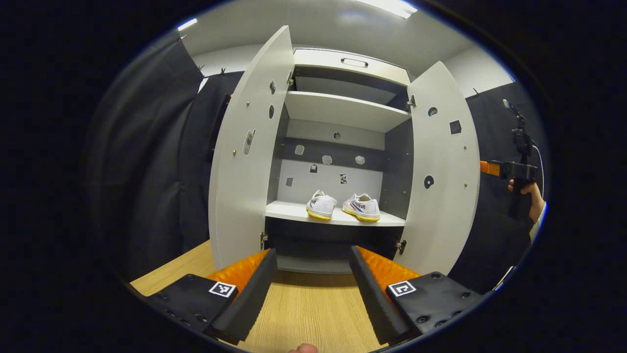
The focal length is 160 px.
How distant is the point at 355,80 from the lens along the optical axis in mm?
500

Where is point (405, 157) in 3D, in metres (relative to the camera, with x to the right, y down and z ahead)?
(0.343, -0.089, 0.505)

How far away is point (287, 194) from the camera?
0.715 m

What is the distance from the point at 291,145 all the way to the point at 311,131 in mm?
118

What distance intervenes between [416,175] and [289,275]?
1.966 feet

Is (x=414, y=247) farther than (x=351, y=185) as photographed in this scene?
No

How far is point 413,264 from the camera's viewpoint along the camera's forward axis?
32.7cm

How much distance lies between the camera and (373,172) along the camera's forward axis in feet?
2.330

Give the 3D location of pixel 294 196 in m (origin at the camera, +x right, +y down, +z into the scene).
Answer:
(-0.086, 0.094, 0.716)

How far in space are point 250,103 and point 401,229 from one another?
579 millimetres

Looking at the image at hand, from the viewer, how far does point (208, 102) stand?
2.513 ft

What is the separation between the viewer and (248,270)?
0.095 m

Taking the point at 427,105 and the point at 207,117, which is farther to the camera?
the point at 207,117

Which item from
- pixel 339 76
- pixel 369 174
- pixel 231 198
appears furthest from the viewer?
pixel 369 174

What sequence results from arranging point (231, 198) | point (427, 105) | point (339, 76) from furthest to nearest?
point (339, 76)
point (427, 105)
point (231, 198)

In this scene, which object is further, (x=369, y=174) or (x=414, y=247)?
(x=369, y=174)

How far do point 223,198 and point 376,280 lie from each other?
0.214 meters

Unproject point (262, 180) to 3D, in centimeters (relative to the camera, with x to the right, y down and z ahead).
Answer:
(-12.5, 0.4, 37.5)

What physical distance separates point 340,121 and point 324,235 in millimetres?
586

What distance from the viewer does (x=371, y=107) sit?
0.473 meters

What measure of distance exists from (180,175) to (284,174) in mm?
635

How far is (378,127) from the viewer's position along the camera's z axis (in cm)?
64.7

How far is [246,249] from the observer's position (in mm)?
292
